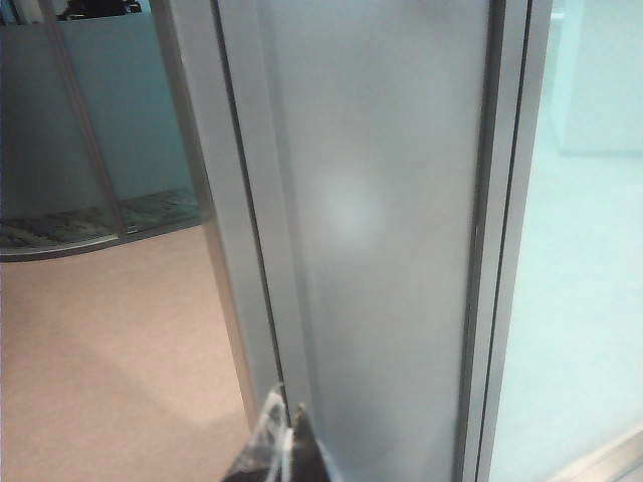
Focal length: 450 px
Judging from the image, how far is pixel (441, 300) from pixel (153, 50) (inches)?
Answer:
About 91.1 inches
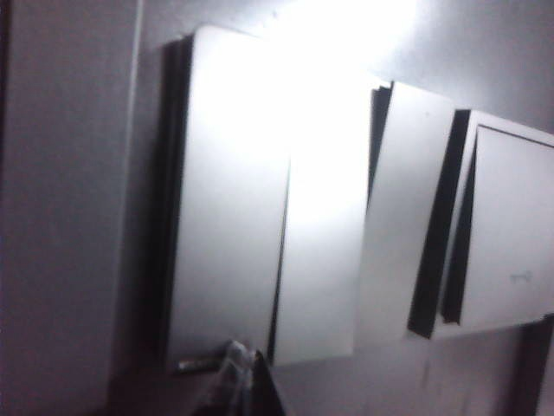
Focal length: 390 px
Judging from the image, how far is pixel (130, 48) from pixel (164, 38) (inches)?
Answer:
About 0.8 inches
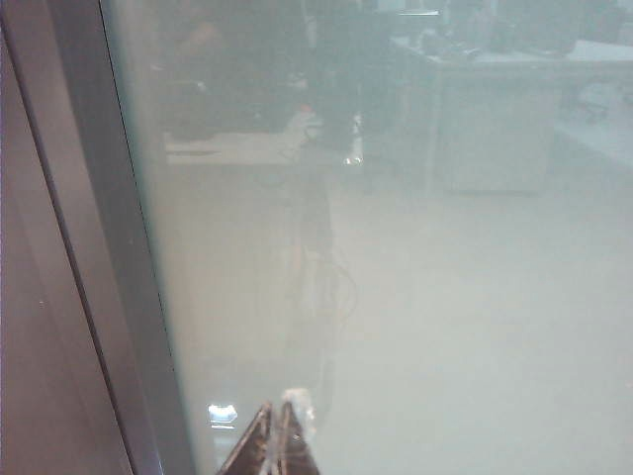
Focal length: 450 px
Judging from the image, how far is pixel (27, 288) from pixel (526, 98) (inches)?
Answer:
About 14.9 inches
